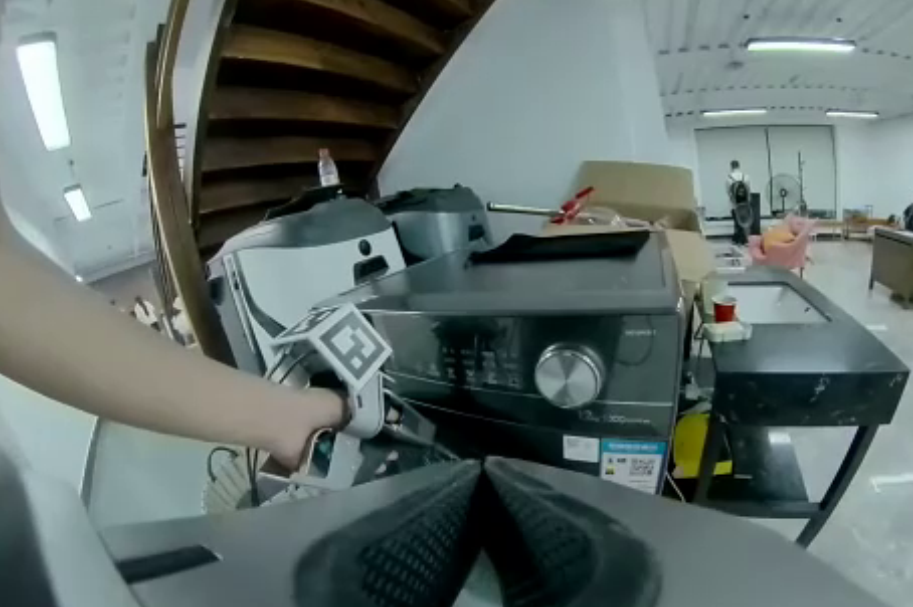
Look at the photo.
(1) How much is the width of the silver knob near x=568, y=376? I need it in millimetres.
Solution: 64 millimetres
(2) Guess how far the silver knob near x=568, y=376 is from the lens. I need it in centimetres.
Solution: 28.3 centimetres
